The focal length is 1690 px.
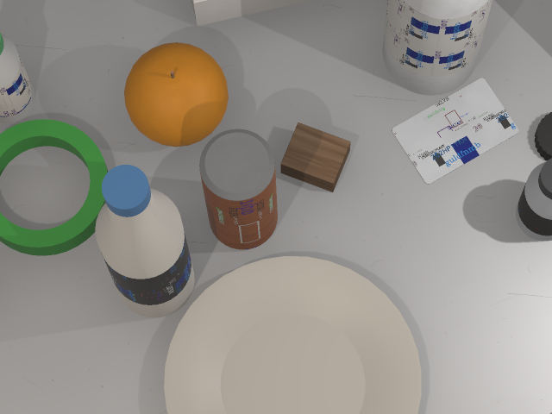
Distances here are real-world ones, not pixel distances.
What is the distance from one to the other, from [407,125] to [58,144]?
10.78 inches

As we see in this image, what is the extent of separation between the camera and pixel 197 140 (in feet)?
4.247

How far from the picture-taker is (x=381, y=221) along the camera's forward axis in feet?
4.293

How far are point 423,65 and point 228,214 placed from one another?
0.196 metres

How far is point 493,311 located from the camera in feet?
4.219

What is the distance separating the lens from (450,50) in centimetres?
125.2

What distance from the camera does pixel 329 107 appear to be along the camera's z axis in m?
1.337

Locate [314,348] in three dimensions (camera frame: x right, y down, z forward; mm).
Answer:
(29, 106, 1276)

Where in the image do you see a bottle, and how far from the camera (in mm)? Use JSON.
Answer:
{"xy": [143, 244], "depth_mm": 1134}

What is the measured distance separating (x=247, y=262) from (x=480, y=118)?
21.6 centimetres

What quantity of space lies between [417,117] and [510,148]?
7.7 centimetres

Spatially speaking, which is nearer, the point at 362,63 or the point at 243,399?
the point at 243,399

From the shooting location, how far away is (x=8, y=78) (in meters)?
1.261

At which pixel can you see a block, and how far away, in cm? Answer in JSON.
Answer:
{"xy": [315, 157], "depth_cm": 130.0}

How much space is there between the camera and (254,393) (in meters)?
1.266

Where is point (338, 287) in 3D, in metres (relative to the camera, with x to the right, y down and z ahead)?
(0.047, 0.061, 1.279)

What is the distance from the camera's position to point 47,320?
1.289 metres

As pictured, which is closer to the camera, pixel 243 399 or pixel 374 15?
pixel 243 399
